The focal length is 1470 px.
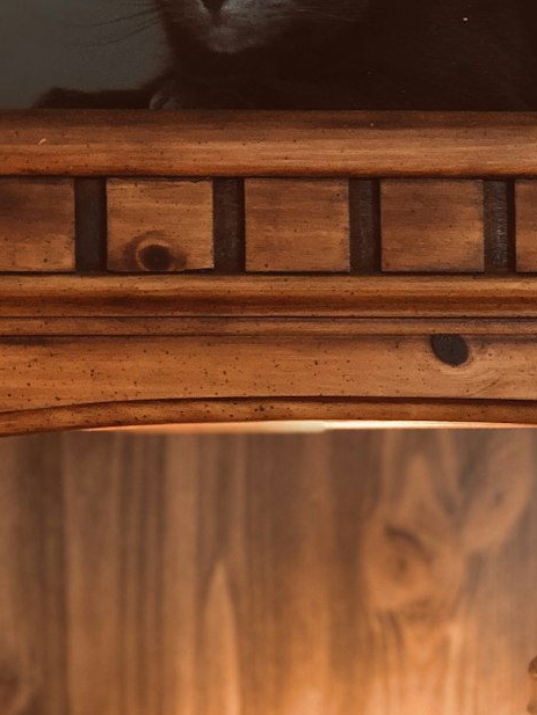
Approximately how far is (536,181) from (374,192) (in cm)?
7

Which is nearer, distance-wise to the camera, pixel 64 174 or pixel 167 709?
pixel 64 174

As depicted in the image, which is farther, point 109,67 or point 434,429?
point 434,429

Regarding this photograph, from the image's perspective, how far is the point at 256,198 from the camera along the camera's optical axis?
597mm

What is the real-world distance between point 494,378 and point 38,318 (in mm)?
189

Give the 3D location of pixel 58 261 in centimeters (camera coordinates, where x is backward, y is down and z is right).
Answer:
(-59, -4, -8)

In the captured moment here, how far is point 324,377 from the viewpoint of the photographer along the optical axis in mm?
604

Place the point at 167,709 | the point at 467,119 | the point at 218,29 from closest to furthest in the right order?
1. the point at 467,119
2. the point at 218,29
3. the point at 167,709

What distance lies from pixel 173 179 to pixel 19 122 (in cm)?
6

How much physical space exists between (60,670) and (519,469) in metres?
0.33

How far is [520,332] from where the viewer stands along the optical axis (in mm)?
608

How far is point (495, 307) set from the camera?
603mm

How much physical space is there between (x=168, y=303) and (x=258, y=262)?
0.04 m

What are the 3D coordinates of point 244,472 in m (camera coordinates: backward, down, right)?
(-0.98, 0.08, -0.02)

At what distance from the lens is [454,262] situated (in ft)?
1.95

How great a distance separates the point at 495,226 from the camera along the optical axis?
60cm

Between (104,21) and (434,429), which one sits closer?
(104,21)

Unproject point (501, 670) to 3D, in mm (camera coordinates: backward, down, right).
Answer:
(-957, 207, 154)

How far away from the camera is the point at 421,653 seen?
0.96m

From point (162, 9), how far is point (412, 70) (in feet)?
0.45

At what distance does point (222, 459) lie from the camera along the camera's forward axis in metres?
0.98

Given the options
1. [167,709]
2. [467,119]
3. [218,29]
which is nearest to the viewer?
[467,119]

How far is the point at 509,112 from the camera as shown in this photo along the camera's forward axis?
0.60 m
